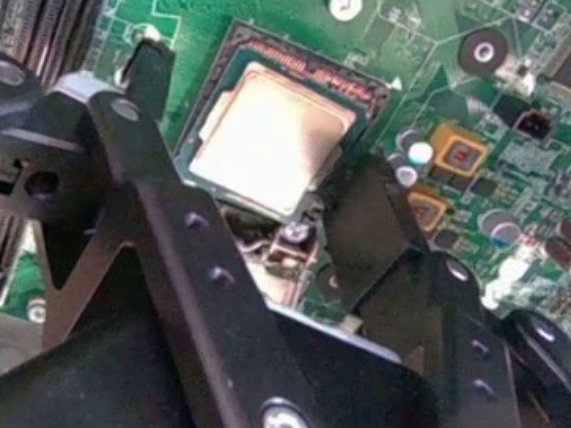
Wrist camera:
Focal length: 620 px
1. Quick one: depth of the point at 134,235 in cm? Number only.
8.4
2. Is the point at 73,263 or is the point at 392,96 the farther one from the camera?
point at 392,96
3. Tell me the distance from the viewpoint to the point at 132,140. I need it in cm. Number only.
9.9
4. Quick one: the point at 38,383 nearer the lens than the point at 277,214?
Yes
5. How far away from the viewer does the point at 477,38 sit in cm? Number only.
15.3
6. Estimate how far the point at 134,235 lies from the point at 477,38 in the physical scene. I need it in cm. Number only.
10.6
7. Between the point at 73,263 and the point at 38,383, how far is it in cm? Number only.
4.4
